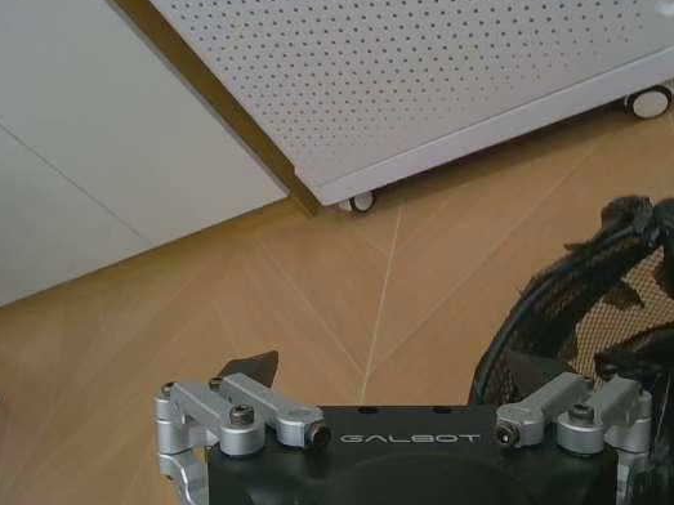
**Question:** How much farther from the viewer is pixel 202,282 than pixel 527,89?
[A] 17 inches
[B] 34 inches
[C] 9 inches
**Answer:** A

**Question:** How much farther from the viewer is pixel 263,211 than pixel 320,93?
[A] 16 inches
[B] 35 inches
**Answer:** A

